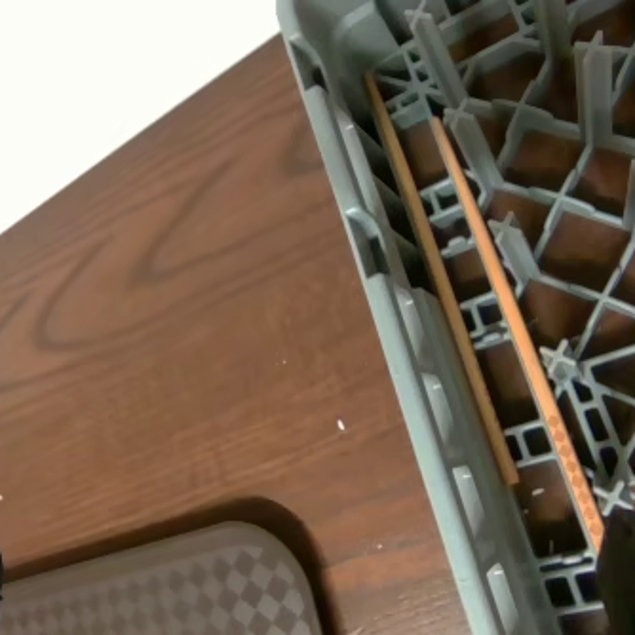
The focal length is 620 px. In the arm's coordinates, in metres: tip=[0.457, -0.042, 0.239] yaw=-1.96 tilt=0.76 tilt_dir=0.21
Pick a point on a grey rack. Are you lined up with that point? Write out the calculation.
Grey rack: at (424, 50)
Going straight down, the gripper lands at: (502, 491)
Offset right in the image ≈ -0.019 m
Offset up in the image ≈ 0.201 m
Image right, in the arm's axes = (cos(yaw), sin(yaw)) = (cos(-1.96), sin(-1.96)) = (-0.379, -0.925)
Image up, in the arm's axes = (-sin(yaw), cos(yaw)) = (0.925, -0.379)
Move = offset right · image right + offset up · image up = -0.019 · (-0.379, -0.925) + 0.201 · (0.925, -0.379) = (0.193, -0.059) m
New position = tip + move = (0.457, -0.042) + (0.193, -0.059) = (0.650, -0.101) m
Length of the move = √(0.193² + (-0.059)²) = 0.202 m
Lined up (within 0.02 m)? 0.202 ≥ 0.02, so no
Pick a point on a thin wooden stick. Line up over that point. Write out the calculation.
Thin wooden stick: at (529, 360)
Going straight down, the gripper lands at: (502, 491)
Offset right in the image ≈ 0.013 m
Offset up in the image ≈ 0.060 m
Image right, in the arm's axes = (cos(yaw), sin(yaw)) = (cos(-1.96), sin(-1.96)) = (-0.379, -0.925)
Image up, in the arm's axes = (-sin(yaw), cos(yaw)) = (0.925, -0.379)
Move = offset right · image right + offset up · image up = 0.013 · (-0.379, -0.925) + 0.060 · (0.925, -0.379) = (0.051, -0.035) m
New position = tip + move = (0.457, -0.042) + (0.051, -0.035) = (0.508, -0.077) m
Length of the move = √(0.051² + (-0.035)²) = 0.062 m
Lined up already (within 0.02 m)? 0.062 ≥ 0.02, so no
